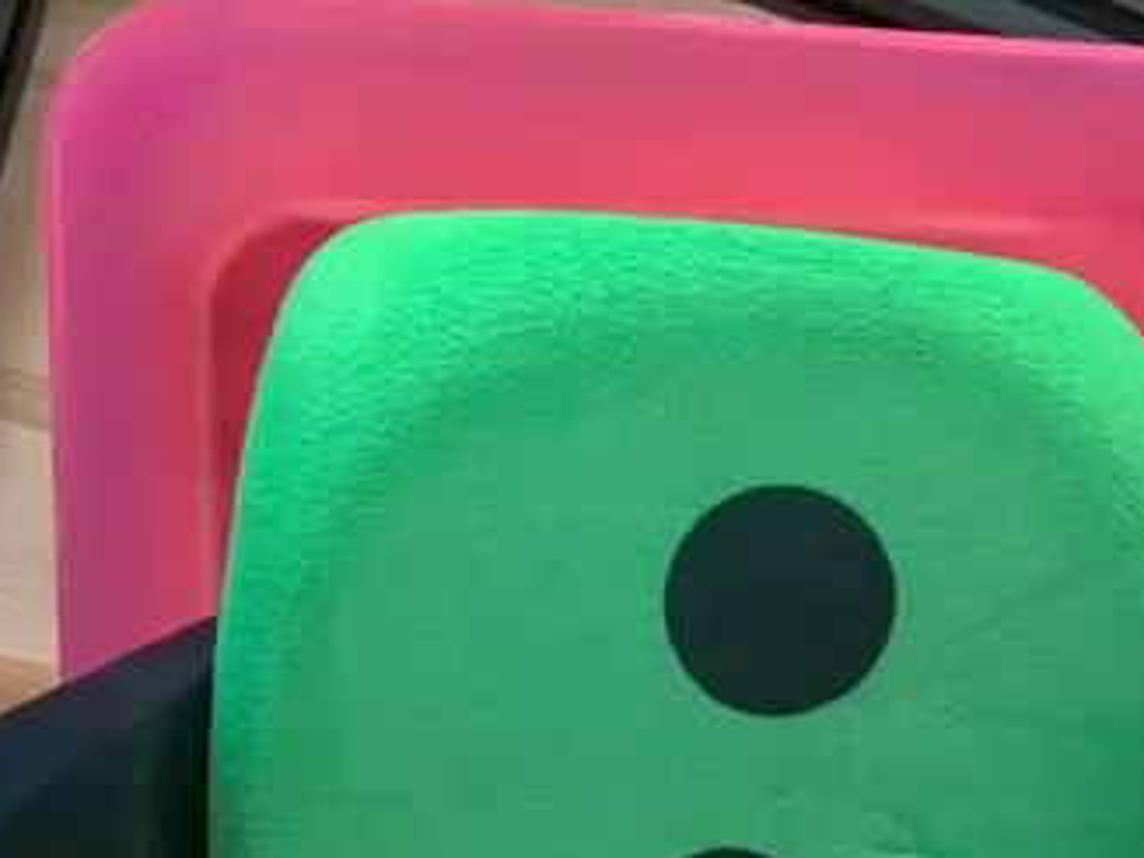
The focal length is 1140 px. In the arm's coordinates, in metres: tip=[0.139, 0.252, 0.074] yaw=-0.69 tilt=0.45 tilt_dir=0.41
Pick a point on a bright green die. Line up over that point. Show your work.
Bright green die: pixel (722, 611)
Going straight down, the gripper lands at: (694, 642)
Error right in the picture ≈ -0.006 m, after correcting for the viewing angle (in raw pixels, the point is right of the landing spot)
Error up in the picture ≈ 0.006 m
Picture right, in the arm's axes = (cos(yaw), sin(yaw)) = (cos(-0.69), sin(-0.69)) = (0.771, -0.637)
Picture up, in the arm's axes = (-sin(yaw), cos(yaw)) = (0.637, 0.771)
Move = error right · picture right + error up · picture up = -0.006 · (0.771, -0.637) + 0.006 · (0.637, 0.771) = (-0.001, 0.008) m
Target = tip + move = (0.139, 0.252) + (-0.001, 0.008) = (0.138, 0.260) m
Length of the move = √((-0.001)² + 0.008²) = 0.008 m
Lined up to begin with (within 0.02 m)? 0.008 < 0.02, so yes
